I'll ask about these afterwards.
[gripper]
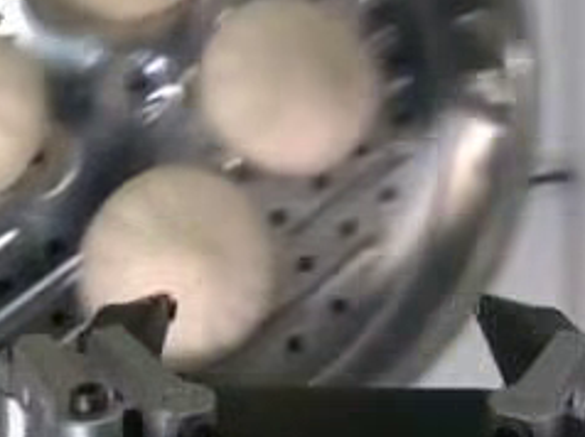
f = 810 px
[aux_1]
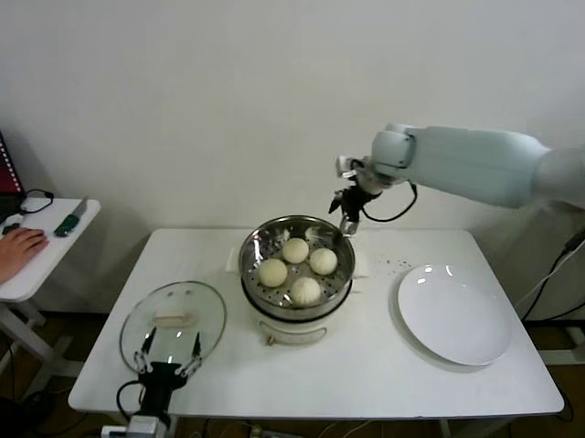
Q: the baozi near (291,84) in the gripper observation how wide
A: I'd estimate 8 centimetres.
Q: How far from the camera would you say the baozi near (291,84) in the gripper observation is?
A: Roughly 32 centimetres.
